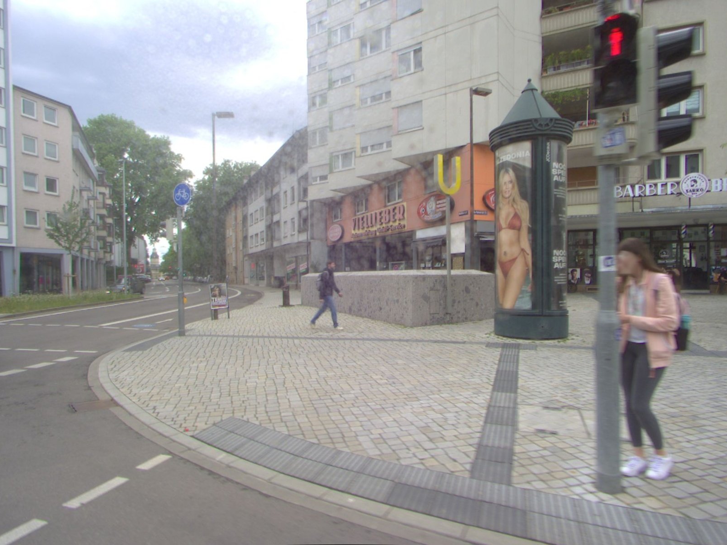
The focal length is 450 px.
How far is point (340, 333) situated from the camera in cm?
1122

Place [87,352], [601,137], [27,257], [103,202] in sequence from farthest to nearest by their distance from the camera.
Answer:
1. [103,202]
2. [27,257]
3. [87,352]
4. [601,137]

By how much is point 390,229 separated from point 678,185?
13.8 metres

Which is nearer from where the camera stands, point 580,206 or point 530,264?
point 530,264

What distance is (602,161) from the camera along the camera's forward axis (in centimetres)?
318

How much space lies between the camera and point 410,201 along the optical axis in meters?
25.2

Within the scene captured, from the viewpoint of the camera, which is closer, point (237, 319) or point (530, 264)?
point (530, 264)

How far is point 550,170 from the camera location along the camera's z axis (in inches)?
370

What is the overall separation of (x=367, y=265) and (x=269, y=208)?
18.0 metres

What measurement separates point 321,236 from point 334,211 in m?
2.45

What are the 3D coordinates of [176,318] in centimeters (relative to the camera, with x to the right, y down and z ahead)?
(-736, 173, 1719)

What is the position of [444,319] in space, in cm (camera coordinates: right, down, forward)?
(220, 125, 1227)

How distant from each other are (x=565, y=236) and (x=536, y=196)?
1066 mm

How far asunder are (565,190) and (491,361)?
4.24m

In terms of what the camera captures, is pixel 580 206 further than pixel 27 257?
No

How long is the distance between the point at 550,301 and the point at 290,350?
542 centimetres

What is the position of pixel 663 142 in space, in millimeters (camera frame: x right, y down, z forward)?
(1957, -814, 3036)

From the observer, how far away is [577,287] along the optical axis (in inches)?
890

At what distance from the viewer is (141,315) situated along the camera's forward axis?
17.2 meters

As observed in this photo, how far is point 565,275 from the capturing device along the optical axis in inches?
378

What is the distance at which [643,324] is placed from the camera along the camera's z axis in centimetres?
338

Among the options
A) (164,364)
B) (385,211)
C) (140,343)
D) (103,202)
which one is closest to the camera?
(164,364)

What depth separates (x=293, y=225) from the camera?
41892 mm
